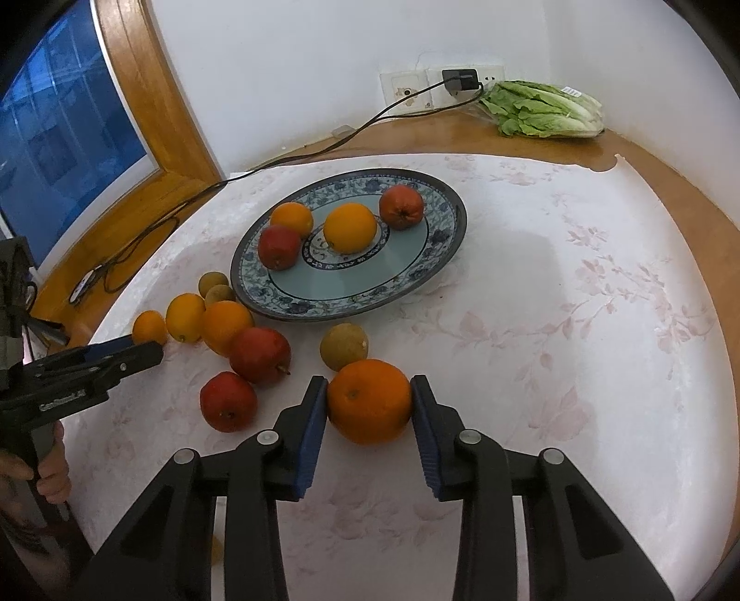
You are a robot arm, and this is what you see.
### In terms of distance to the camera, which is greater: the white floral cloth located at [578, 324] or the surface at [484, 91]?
The surface at [484, 91]

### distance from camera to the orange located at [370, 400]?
4.0 inches

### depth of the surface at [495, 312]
5.7 inches

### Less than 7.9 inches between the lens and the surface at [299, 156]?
No

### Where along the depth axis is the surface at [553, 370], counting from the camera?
4.6 inches

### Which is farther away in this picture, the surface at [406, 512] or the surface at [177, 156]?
The surface at [177, 156]

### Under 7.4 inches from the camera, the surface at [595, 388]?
Yes

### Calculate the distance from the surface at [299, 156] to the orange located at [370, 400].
16.6 inches

